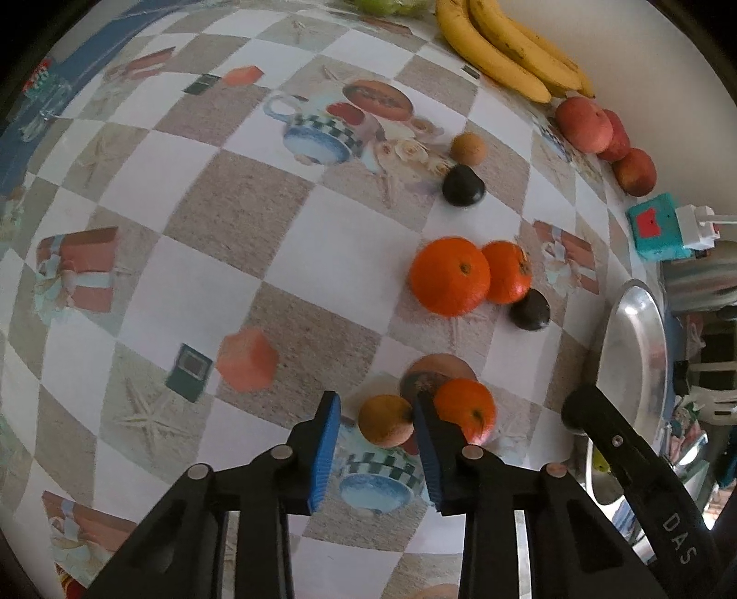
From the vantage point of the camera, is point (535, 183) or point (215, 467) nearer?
point (215, 467)

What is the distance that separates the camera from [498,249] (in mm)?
141

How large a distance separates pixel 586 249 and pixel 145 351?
343 mm

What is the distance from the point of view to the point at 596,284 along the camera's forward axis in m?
0.206

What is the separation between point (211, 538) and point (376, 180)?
0.177m

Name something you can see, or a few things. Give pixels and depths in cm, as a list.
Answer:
- small brownish-orange fruit (386, 420): 12.0 cm
- small orange (465, 410): 12.6 cm

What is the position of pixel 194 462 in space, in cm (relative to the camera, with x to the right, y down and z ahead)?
(-9.3, 7.2, 11.3)

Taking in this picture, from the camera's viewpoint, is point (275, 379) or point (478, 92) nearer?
point (275, 379)

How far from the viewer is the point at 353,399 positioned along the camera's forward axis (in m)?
0.139

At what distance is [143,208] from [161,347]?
83 millimetres

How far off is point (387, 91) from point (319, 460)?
23.2 centimetres

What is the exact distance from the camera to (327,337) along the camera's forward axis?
13.8cm

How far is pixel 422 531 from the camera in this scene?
14.3 cm

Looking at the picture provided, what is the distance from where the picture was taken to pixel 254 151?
13.3 centimetres

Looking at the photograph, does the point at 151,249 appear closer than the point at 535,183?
Yes

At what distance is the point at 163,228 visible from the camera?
116 millimetres

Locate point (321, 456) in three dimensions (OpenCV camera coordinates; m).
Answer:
(-0.015, 0.038, 0.074)

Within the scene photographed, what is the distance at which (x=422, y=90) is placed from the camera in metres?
0.167
